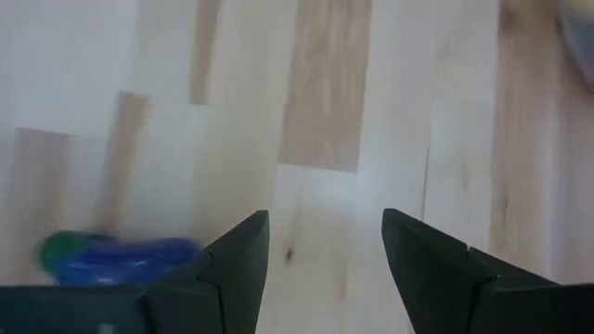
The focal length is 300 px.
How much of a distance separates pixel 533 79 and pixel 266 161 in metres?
0.179

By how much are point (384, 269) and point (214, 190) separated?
0.333ft

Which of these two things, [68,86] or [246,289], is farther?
[68,86]

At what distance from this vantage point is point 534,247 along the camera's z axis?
0.595 ft

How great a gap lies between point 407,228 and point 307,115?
0.097 meters

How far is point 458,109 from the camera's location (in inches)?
7.17

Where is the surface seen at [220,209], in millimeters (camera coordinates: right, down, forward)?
(-40, 21, 156)

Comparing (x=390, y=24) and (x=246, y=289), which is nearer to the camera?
(x=246, y=289)

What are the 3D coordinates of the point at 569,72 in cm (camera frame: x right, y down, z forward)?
(17.8, -6.3, 19.7)

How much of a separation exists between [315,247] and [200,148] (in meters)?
0.080

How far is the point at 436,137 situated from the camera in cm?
17.8

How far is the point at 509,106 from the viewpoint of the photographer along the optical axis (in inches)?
7.38

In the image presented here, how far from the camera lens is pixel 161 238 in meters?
0.150

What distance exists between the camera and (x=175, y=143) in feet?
0.510

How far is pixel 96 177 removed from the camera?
0.486 ft

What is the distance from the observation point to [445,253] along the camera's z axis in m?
0.070

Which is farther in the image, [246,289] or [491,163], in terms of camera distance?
[491,163]
